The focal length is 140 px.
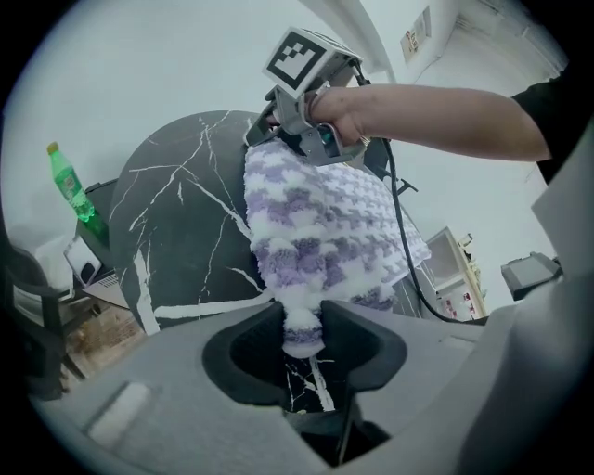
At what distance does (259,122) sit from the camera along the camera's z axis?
16.0 centimetres

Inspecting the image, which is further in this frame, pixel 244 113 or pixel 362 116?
pixel 244 113

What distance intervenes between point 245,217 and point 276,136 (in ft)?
0.437

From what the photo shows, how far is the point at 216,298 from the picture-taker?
0.089 metres

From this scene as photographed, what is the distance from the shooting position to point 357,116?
11.9 centimetres

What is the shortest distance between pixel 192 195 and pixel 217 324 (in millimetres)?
139

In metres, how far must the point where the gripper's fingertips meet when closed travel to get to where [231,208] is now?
0.122

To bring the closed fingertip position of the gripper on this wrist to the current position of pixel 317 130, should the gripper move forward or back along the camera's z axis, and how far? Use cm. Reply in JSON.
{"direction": "forward", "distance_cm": 3.1}

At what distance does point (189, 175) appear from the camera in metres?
0.151

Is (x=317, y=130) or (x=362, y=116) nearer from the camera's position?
(x=362, y=116)

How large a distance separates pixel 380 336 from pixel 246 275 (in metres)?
0.101

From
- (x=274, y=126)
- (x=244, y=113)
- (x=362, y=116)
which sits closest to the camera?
(x=362, y=116)

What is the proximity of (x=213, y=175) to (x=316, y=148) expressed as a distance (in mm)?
144

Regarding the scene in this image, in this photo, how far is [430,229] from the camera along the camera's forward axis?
148.3cm

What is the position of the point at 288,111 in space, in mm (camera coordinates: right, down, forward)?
(-12, -134, 124)

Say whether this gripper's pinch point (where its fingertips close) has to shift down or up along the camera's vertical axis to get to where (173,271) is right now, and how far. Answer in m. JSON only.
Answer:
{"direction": "up", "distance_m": 0.025}

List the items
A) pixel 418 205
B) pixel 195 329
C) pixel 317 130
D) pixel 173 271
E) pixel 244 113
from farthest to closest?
1. pixel 418 205
2. pixel 244 113
3. pixel 317 130
4. pixel 173 271
5. pixel 195 329

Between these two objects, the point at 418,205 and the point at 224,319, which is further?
the point at 418,205

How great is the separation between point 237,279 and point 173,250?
2.38 inches

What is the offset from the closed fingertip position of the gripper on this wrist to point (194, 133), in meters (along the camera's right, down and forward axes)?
(-0.225, -0.263, 0.102)

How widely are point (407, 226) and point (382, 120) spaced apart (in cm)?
34.4

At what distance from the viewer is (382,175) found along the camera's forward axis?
1084 mm

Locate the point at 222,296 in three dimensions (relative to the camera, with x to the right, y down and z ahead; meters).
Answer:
(-0.057, 0.046, 0.091)

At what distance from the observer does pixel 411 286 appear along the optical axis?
0.232 meters

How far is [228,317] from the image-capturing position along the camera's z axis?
0.076 meters

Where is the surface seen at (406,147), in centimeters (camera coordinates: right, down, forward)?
(128.4, -105.6, 129.3)

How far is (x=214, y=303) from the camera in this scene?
8.6 centimetres
